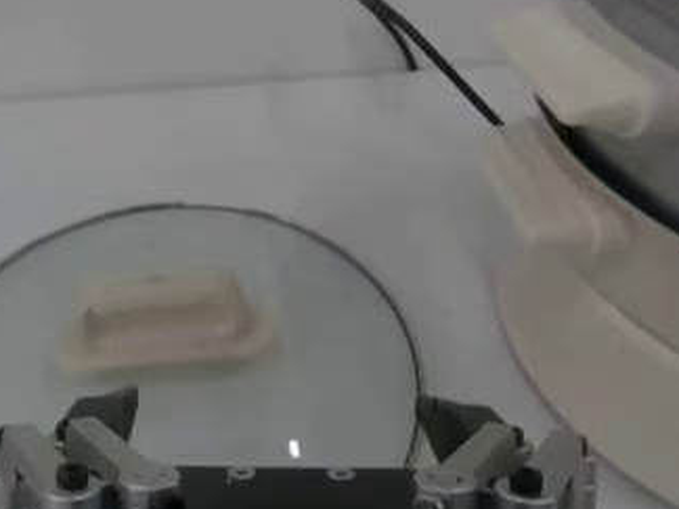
1. Judge whether the surface at (x=474, y=325) lies more than 21cm away from the camera.
Yes.
2. In this image, is the surface at (x=42, y=28) over 26cm away from the camera?
Yes.
3. What depth does the camera see the surface at (x=592, y=294) at?
31.8cm.
4. From the camera's viewpoint, is the surface at (x=579, y=304) closer in than the surface at (x=118, y=491)?
No.
